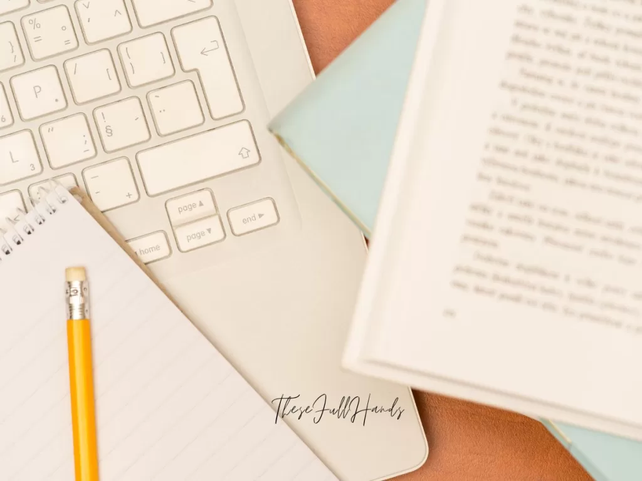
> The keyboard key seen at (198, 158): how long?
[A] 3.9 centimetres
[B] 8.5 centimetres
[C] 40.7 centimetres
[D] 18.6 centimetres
A
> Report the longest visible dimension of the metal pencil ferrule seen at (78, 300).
1.3 centimetres
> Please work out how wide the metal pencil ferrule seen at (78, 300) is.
0.7 centimetres
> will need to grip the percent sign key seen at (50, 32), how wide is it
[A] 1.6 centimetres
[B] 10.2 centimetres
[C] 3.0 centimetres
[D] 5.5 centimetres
A
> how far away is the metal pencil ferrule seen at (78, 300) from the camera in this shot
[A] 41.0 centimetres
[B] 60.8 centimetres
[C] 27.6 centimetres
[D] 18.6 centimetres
C
